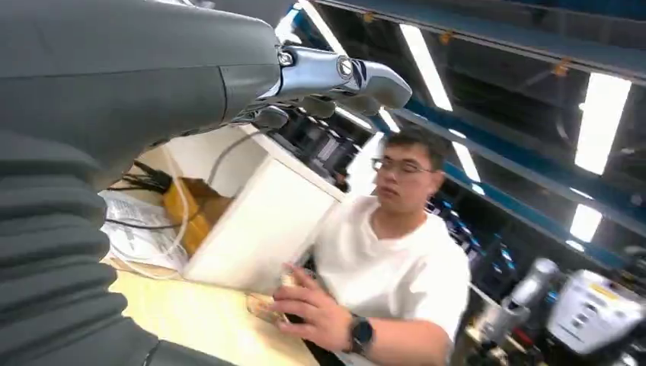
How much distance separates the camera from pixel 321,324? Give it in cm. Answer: 49.3 centimetres.
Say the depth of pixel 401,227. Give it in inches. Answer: 29.2 inches.
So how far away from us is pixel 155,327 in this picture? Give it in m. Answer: 0.380 metres.
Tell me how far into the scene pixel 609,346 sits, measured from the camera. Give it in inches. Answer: 54.8 inches.
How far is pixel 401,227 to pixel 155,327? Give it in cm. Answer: 52.3 centimetres.
